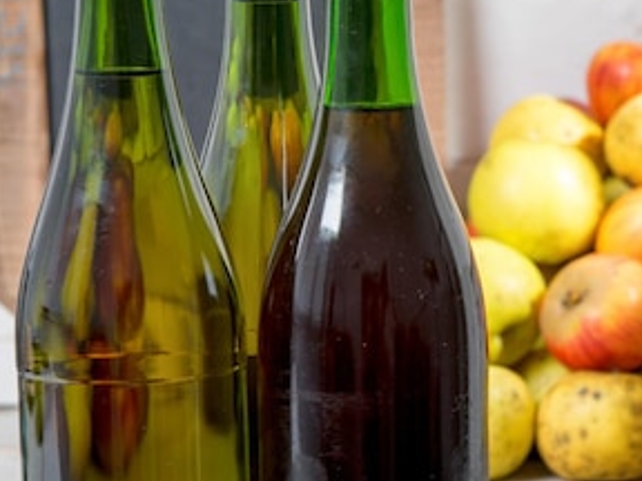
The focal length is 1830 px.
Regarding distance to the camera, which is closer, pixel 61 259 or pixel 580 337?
pixel 61 259

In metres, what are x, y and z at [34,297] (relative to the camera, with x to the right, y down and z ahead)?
(-0.12, 0.02, 0.81)

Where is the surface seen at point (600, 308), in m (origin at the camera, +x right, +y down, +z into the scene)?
(0.19, 0.05, 1.27)

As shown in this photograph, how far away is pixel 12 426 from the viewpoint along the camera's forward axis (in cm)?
149

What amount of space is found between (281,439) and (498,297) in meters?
0.55

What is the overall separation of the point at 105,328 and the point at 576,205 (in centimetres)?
61

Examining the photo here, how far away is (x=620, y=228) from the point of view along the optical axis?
1311mm

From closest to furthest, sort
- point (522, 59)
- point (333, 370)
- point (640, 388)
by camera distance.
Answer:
point (333, 370)
point (640, 388)
point (522, 59)

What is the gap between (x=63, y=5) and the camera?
1497 mm

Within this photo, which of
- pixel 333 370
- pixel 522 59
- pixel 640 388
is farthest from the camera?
pixel 522 59

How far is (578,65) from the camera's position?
1527 mm

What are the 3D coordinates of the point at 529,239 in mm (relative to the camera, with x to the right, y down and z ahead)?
(155, -1, 1354)

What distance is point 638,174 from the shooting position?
1.37m

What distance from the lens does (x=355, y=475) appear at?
77cm

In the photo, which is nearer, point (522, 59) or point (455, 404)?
point (455, 404)

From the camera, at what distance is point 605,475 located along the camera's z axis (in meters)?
1.25

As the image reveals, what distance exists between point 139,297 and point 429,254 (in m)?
0.13

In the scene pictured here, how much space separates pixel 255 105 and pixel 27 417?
20cm

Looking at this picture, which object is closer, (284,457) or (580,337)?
(284,457)

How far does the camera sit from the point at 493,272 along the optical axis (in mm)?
1329

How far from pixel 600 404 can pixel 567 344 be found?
0.06 metres

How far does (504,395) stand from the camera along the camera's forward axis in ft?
4.14

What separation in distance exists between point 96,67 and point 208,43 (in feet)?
2.26
